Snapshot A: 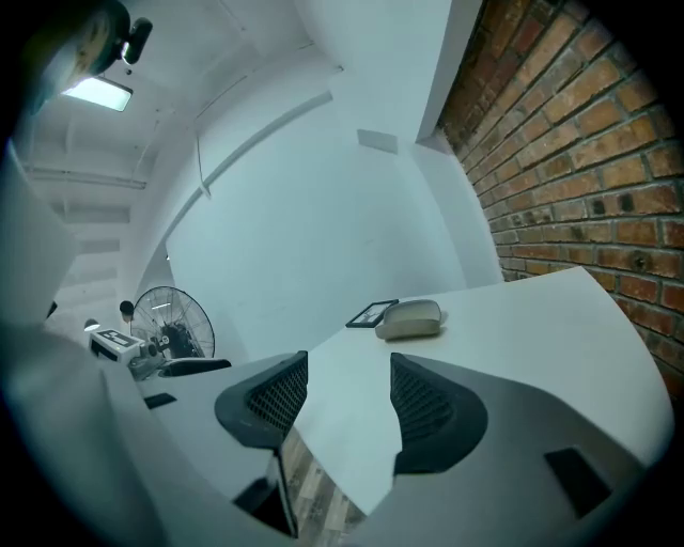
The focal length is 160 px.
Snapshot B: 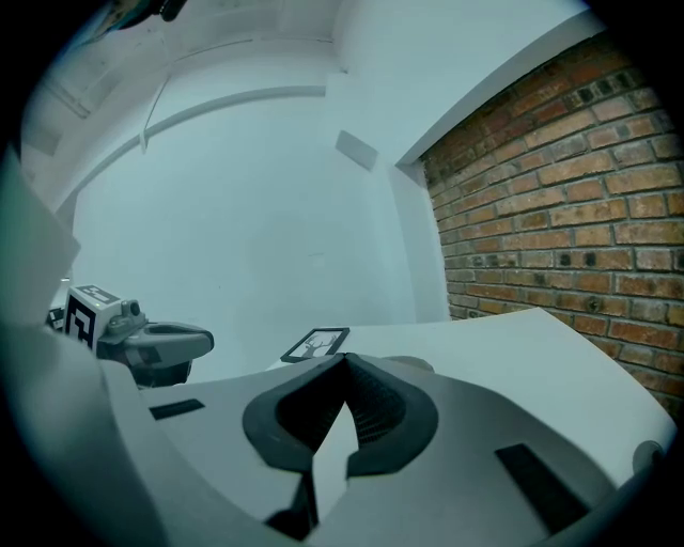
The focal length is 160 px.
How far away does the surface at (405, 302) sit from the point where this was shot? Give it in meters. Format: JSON {"answer_m": 0.760}
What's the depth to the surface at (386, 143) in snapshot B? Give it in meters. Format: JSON {"answer_m": 0.658}
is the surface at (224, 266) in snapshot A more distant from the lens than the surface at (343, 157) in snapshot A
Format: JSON {"answer": true}
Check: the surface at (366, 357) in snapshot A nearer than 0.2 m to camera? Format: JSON {"answer": false}
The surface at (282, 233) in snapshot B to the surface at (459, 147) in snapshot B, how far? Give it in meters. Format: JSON {"answer_m": 0.835}
